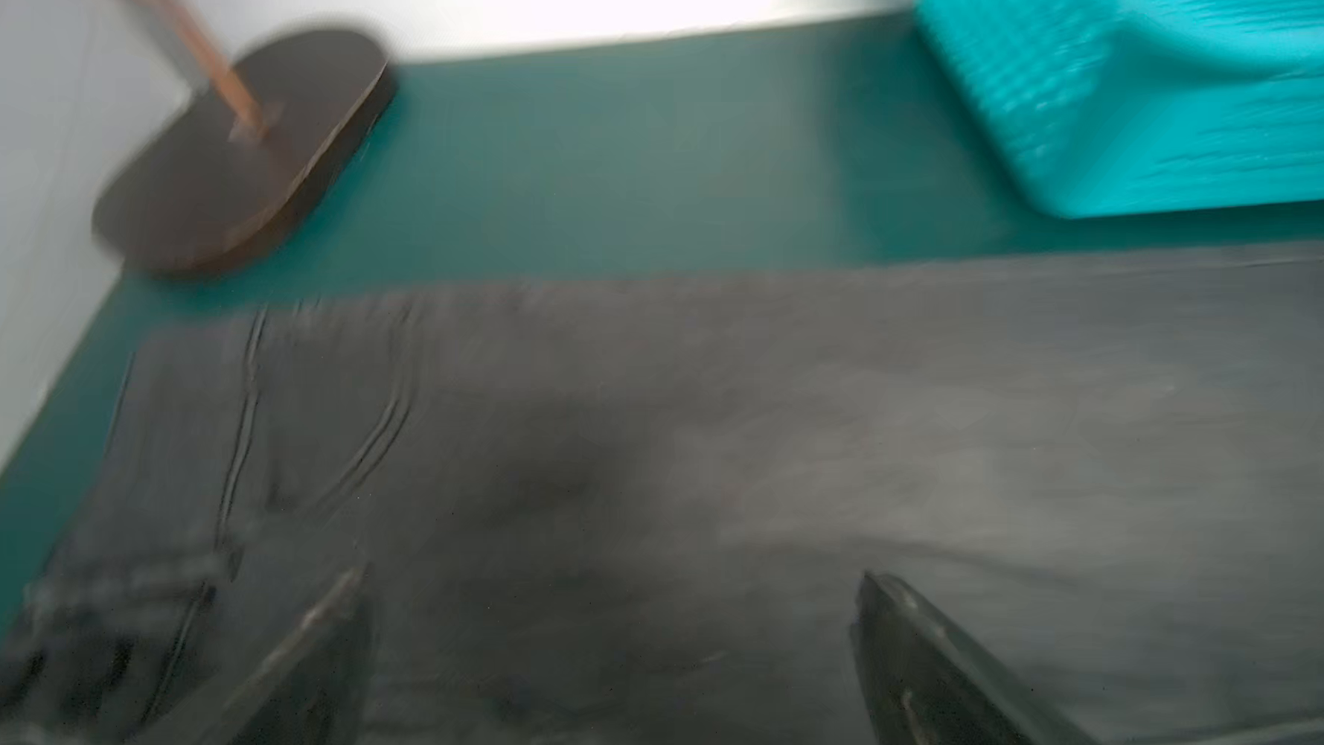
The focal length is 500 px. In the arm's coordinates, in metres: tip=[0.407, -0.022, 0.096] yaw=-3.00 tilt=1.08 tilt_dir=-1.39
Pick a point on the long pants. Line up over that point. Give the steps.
Long pants: pixel (684, 467)
Where the gripper would land: (642, 647)
Error right in the picture ~ 0.017 m
Error up in the picture ~ 0.057 m
Picture right, in the arm's axes = (cos(yaw), sin(yaw)) = (cos(-3.00), sin(-3.00)) = (-0.990, -0.141)
Picture up, in the arm's axes = (-sin(yaw), cos(yaw)) = (0.141, -0.990)
Move = error right * picture right + error up * picture up = 0.017 * (-0.990, -0.141) + 0.057 * (0.141, -0.990) = (-0.009, -0.059) m
Goal = tip + move = (0.407, -0.022) + (-0.009, -0.059) = (0.398, -0.081) m
Distance to move = sqrt((-0.009)**2 + (-0.059)**2) = 0.060 m
Lined up before the move (within 0.02 m)? 0.060 >= 0.02, so no
